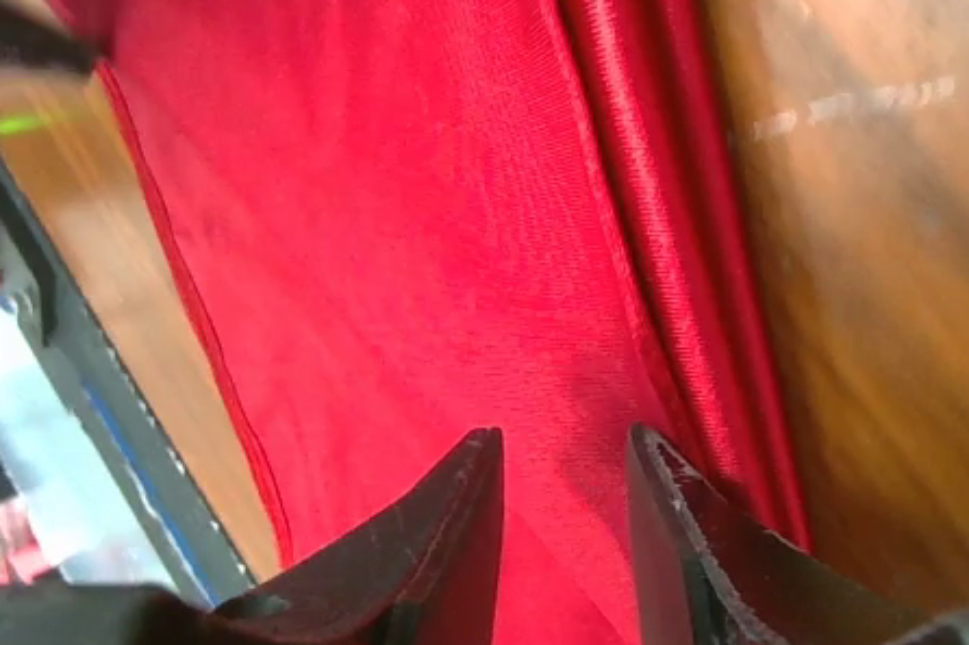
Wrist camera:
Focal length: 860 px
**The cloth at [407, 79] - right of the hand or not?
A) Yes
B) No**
B)

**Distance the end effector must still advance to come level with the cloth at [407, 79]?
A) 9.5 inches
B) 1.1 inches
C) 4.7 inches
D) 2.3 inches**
D)

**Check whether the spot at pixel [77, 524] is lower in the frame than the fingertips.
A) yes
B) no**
A)

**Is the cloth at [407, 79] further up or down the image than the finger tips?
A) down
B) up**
B)

